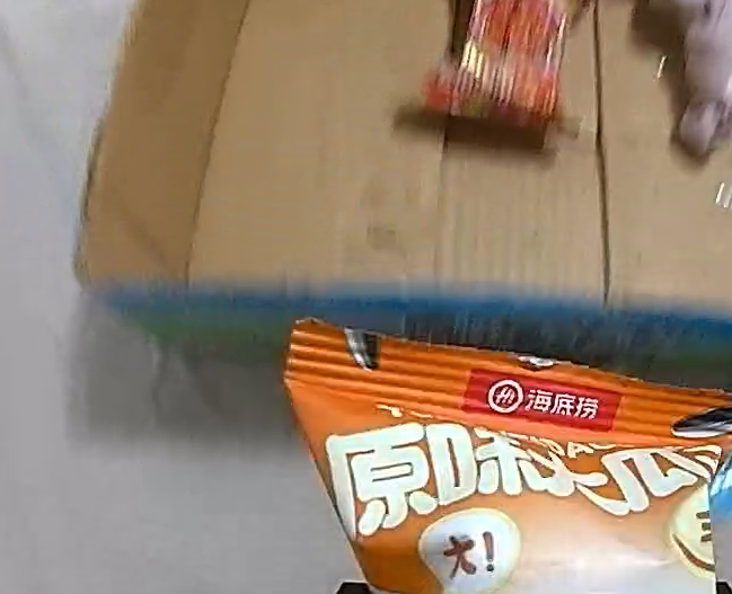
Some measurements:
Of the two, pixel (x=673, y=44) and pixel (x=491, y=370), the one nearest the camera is pixel (x=491, y=370).
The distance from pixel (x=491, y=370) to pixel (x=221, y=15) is 28.5 centimeters.
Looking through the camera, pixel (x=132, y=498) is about 27.8 centimeters away.
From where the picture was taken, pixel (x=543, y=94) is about 31.8 centimeters away.
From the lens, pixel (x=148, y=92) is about 25.0 centimeters away.
